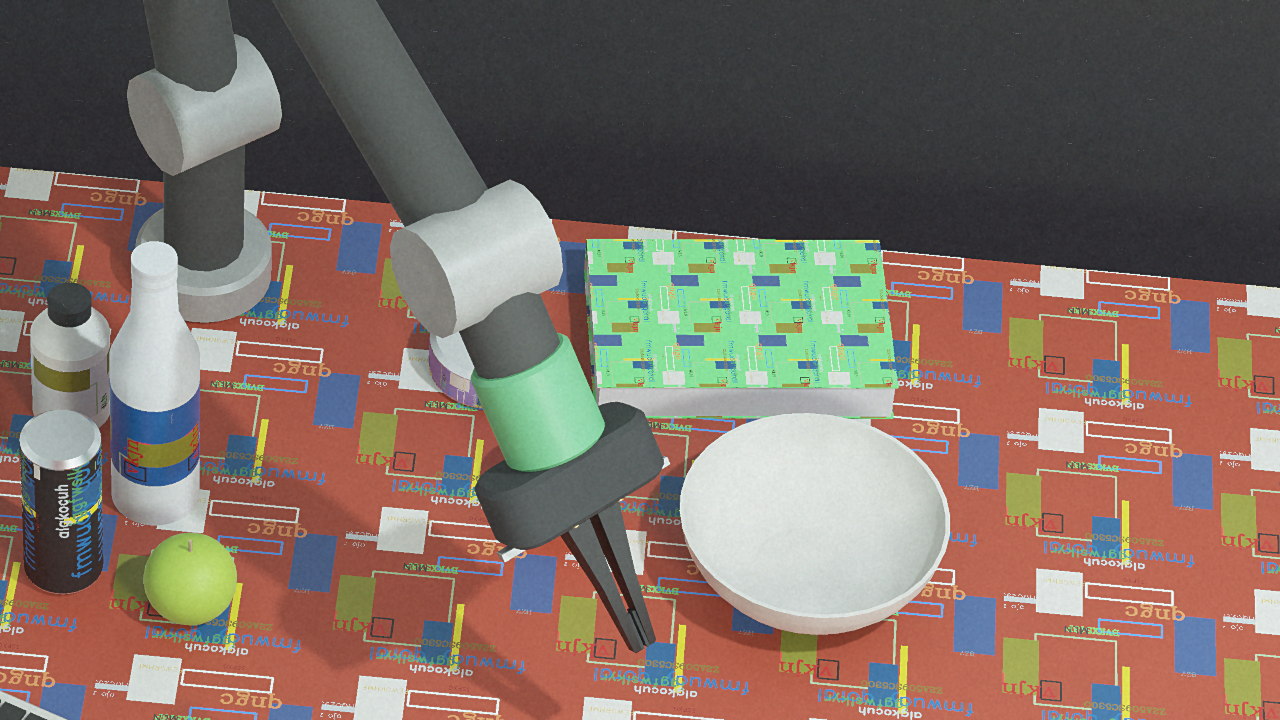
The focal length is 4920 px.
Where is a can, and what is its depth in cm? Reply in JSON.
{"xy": [61, 501], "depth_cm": 323.2}
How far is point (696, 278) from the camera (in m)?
3.50
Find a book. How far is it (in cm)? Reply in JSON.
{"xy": [740, 327], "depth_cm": 347.2}
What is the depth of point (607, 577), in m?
3.12
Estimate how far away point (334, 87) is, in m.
3.08
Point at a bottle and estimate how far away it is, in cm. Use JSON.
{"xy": [71, 355], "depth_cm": 334.7}
